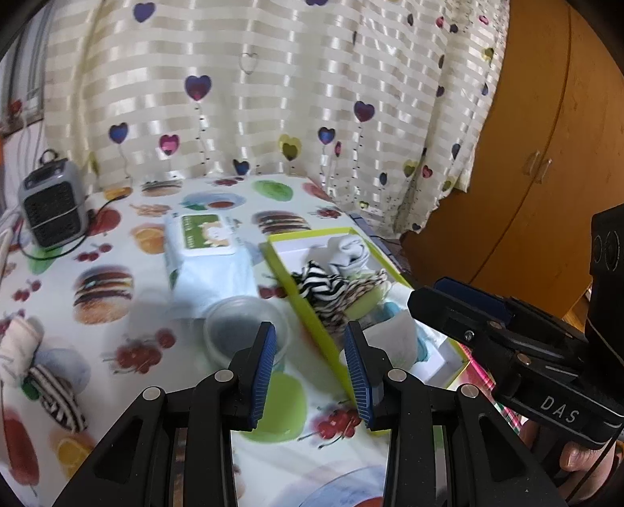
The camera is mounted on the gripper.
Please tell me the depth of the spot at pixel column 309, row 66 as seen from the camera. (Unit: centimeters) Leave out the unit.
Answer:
45.6
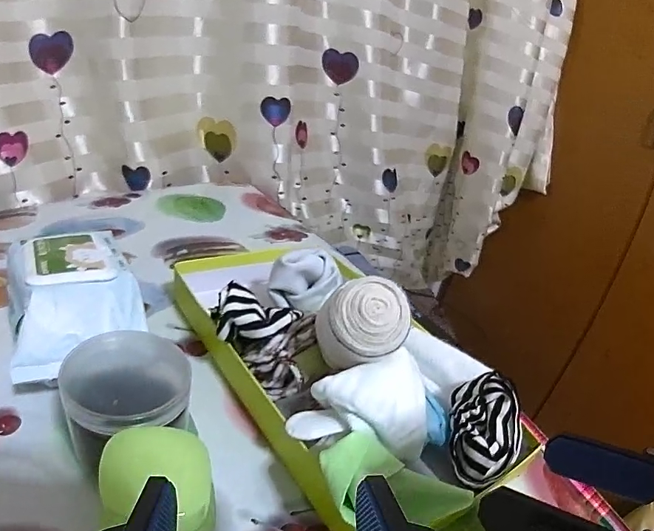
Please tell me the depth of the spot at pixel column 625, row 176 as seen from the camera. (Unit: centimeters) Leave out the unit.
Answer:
78.0
